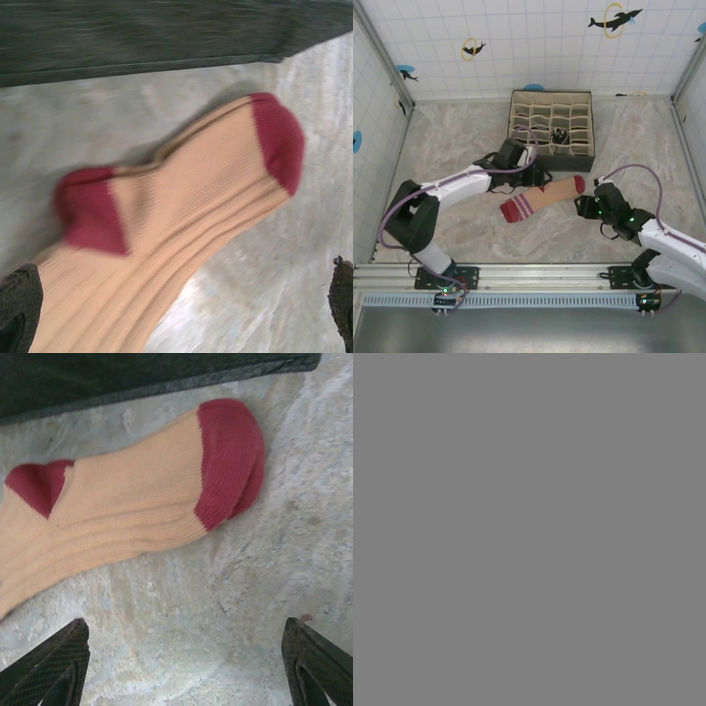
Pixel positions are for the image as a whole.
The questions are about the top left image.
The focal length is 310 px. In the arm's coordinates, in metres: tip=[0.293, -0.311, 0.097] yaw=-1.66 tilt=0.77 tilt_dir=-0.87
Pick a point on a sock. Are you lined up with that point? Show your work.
Sock: at (167, 220)
Going straight down, the gripper lands at: (108, 245)
Gap right in the picture: about 0.040 m
Gap up in the picture: about 0.010 m
Picture right, in the arm's axes = (cos(yaw), sin(yaw)) = (cos(-1.66), sin(-1.66)) = (-0.089, -0.996)
Picture up, in the arm's axes = (-sin(yaw), cos(yaw)) = (0.996, -0.089)
Move = gap right * picture right + gap up * picture up = 0.040 * (-0.089, -0.996) + 0.010 * (0.996, -0.089) = (0.006, -0.041) m
Target = tip + move = (0.293, -0.311) + (0.006, -0.041) = (0.299, -0.352) m
Distance to move = sqrt(0.006^2 + (-0.041)^2) = 0.041 m
Lined up (within 0.02 m)? 0.041 >= 0.02, so no
